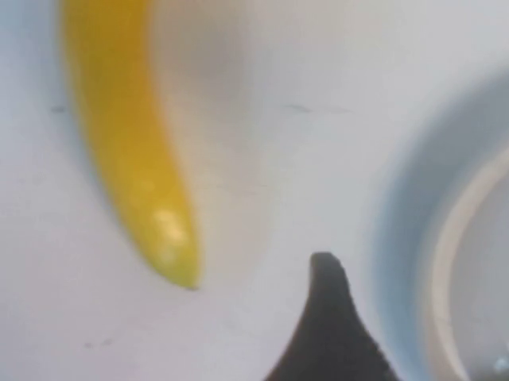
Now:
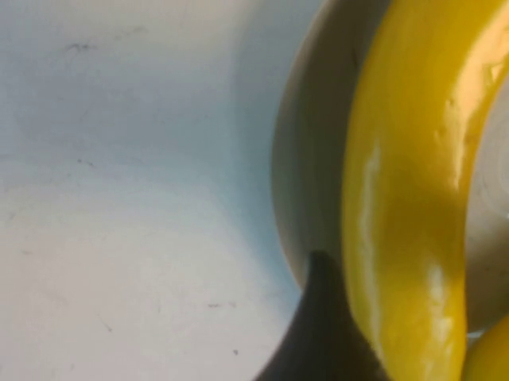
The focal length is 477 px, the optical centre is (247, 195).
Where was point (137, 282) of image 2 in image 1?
[262, 300]
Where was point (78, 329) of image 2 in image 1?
[194, 323]
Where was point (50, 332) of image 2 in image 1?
[171, 317]
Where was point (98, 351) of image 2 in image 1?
[200, 347]
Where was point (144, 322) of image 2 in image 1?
[249, 336]
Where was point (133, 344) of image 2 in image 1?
[231, 351]
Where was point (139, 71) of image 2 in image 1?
[340, 145]
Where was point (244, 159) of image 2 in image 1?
[388, 234]
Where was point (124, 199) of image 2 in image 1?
[282, 232]
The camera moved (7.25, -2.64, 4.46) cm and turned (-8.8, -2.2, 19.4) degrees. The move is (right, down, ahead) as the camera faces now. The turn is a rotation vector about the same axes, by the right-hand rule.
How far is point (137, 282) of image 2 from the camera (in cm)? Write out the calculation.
Same point in image 1: (262, 300)
Lens distortion: small
With the camera's turn undone = (262, 300) rotated by (8.8, 2.2, -19.4) degrees = (301, 213)
Shift in x = 301 - 137 = 164 px
Pixels from centre = 301 - 247 = 54 px
Depth = (focal length * move right - pixels from centre * move ahead) / shift = (477 * 7.25 - 54 * 4.46) / 164 = (3458.25 - 240.84) / 164 = 3217.41 / 164 = 19.6 cm
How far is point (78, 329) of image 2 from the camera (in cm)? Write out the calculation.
Same point in image 1: (194, 323)
Lens distortion: small
With the camera's turn undone = (194, 323) rotated by (8.8, 2.2, -19.4) degrees = (245, 255)
Shift in x = 245 - 78 = 167 px
Pixels from centre = 245 - 247 = -2 px
Depth = (focal length * move right - pixels from centre * move ahead) / shift = (477 * 7.25 - (-2) * 4.46) / 167 = (3458.25 - (-8.92)) / 167 = 3467.17 / 167 = 20.8 cm
